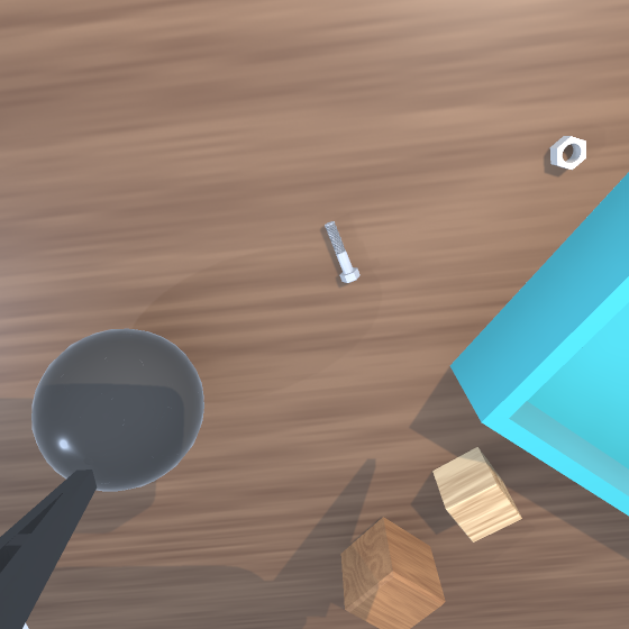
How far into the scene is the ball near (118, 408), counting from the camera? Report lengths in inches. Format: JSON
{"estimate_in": 5.5}
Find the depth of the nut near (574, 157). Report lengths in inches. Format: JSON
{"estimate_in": 6.2}
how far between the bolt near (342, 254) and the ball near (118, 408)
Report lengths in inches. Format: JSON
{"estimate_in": 3.6}
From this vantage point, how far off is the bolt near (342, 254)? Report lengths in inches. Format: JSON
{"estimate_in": 6.7}
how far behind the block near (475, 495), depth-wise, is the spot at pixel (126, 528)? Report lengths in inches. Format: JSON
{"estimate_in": 1.5}
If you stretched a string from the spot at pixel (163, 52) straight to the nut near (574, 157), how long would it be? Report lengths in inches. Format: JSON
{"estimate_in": 5.6}
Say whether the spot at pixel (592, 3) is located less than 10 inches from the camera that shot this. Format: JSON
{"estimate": true}
